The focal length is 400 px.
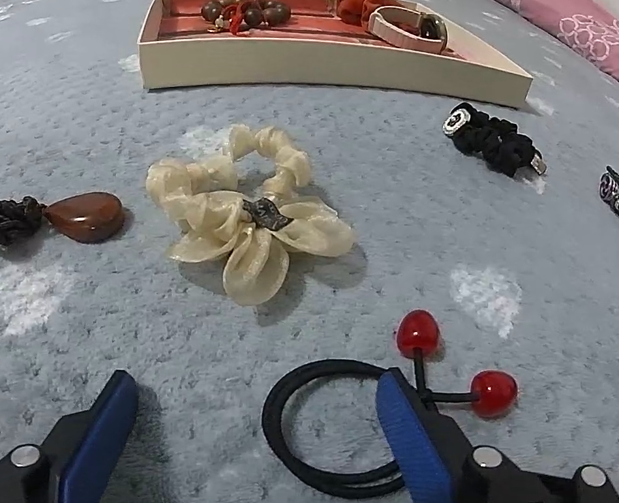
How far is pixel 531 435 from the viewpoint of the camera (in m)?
0.11

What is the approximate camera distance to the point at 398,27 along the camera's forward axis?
389 millimetres

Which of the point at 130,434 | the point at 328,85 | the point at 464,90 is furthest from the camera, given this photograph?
the point at 464,90

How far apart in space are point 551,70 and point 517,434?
1.960 ft

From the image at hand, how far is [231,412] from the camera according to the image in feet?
0.36

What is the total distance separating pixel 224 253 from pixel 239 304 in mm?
18

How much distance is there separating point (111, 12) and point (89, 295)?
0.46 meters

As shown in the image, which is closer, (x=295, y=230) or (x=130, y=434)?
(x=130, y=434)

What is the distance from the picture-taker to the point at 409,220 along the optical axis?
0.18 metres

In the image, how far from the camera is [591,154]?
0.988 ft

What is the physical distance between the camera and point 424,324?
0.422 ft

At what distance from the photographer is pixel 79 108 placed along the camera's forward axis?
219mm

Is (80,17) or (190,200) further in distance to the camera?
(80,17)

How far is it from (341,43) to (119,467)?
27.1cm

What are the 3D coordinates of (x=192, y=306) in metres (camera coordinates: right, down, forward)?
(-0.040, 0.019, 0.135)

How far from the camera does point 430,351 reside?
0.13 metres

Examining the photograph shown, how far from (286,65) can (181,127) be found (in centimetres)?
9.2

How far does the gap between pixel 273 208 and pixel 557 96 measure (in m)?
0.44

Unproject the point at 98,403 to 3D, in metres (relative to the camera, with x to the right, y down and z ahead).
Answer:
(-0.051, 0.037, 0.085)

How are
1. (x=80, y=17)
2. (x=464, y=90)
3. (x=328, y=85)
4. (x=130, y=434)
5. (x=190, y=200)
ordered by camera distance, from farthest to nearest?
(x=80, y=17) → (x=464, y=90) → (x=328, y=85) → (x=190, y=200) → (x=130, y=434)

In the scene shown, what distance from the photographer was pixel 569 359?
0.453ft

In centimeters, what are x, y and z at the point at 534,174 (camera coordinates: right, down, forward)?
(15.7, -5.4, 24.6)

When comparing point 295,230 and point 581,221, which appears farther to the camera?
point 581,221
